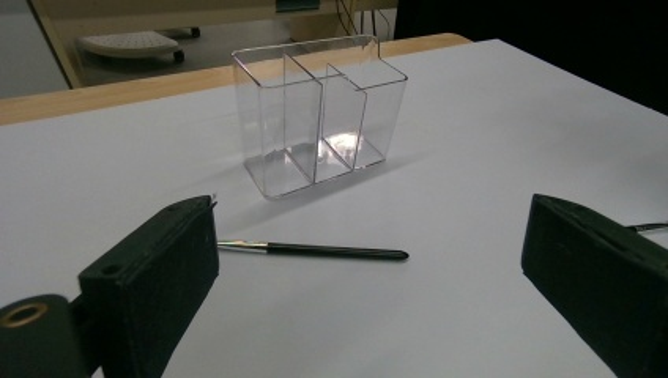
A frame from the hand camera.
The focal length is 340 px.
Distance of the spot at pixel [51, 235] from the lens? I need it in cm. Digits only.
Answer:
23.6
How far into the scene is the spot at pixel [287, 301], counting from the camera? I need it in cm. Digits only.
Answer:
21.8
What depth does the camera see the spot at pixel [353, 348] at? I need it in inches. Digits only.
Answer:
7.9
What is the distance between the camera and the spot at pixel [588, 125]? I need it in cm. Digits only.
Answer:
43.0
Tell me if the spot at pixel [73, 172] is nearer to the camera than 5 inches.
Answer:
No.
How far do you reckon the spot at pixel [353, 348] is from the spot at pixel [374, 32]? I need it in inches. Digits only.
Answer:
81.2
